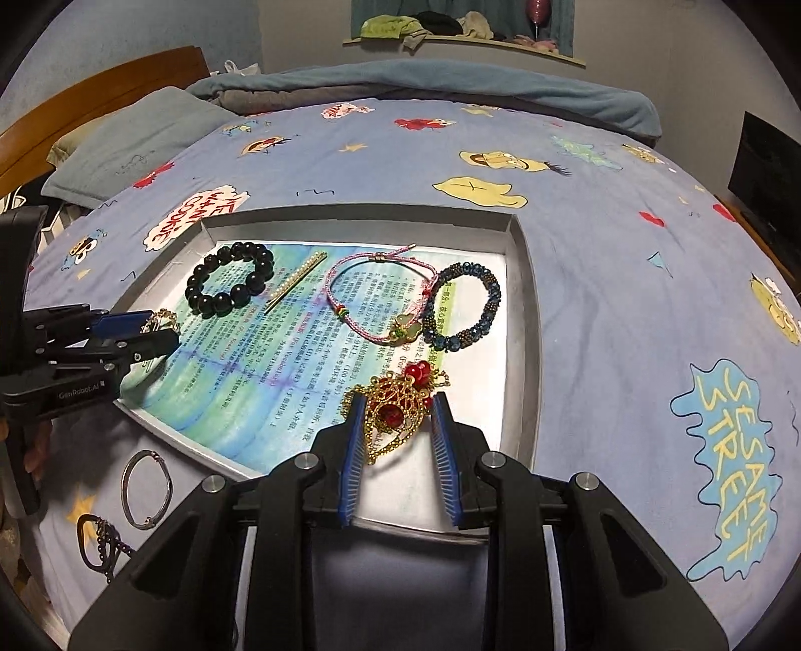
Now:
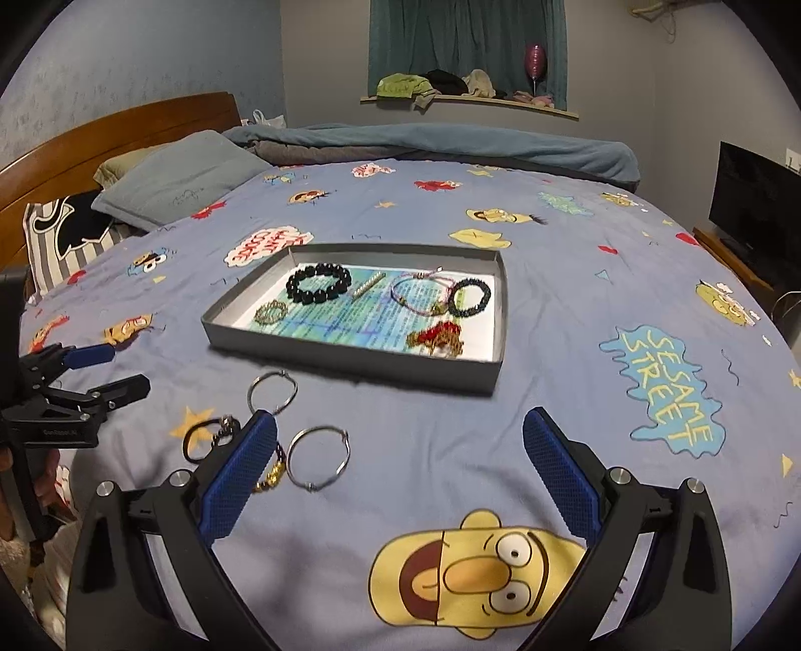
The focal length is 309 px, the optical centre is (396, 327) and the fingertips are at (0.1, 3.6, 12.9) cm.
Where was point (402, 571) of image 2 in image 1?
out of view
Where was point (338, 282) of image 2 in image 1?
[250, 276]
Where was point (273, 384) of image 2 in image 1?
[147, 474]
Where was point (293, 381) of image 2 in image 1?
[167, 474]
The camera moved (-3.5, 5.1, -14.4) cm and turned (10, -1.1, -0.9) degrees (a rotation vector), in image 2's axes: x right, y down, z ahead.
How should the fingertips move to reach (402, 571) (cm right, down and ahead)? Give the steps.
Match in image 1: out of view, so can't triangulate
Depth by eye ≈ 12.9 cm
Right of the camera ≈ 0.3 cm
Down from the camera ≈ 13.3 cm
From the fingertips = (right, down, depth) - fingertips = (0.3, 13.3, 12.9) - (0.1, 3.6, 12.9) = (0.2, 9.7, 0.0) cm
Between the fingers? no
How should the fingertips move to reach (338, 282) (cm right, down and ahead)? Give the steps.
Match in image 1: (250, 276)
Lens distortion: too large to triangulate
Depth by eye ≈ 35.7 cm
Right of the camera ≈ -6.9 cm
Down from the camera ≈ -5.3 cm
From the fingertips = (right, down, depth) - fingertips = (-6.9, -5.3, 35.7) - (0.1, 3.6, 12.9) = (-7.0, -8.9, 22.8) cm
Between the fingers? no
